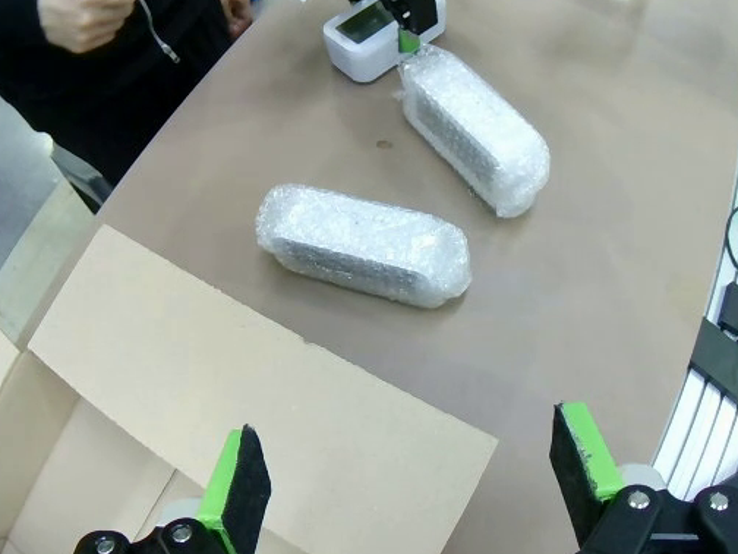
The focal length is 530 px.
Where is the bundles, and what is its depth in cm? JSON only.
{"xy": [363, 245], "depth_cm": 40.1}
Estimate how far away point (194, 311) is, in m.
0.358
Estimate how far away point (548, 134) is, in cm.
51.7
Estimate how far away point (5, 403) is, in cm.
35.4
